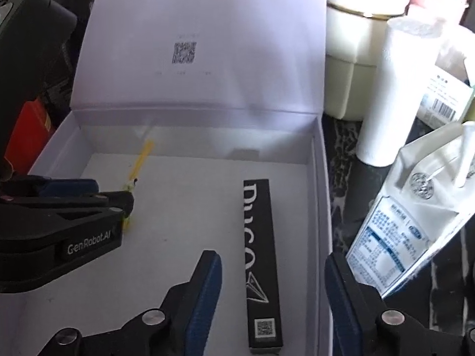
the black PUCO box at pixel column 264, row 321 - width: 1.8 centimetres
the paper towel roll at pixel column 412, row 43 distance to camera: 18.0 centimetres
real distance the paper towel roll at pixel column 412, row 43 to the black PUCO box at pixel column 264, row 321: 20.1 centimetres
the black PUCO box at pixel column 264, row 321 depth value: 15.4 centimetres
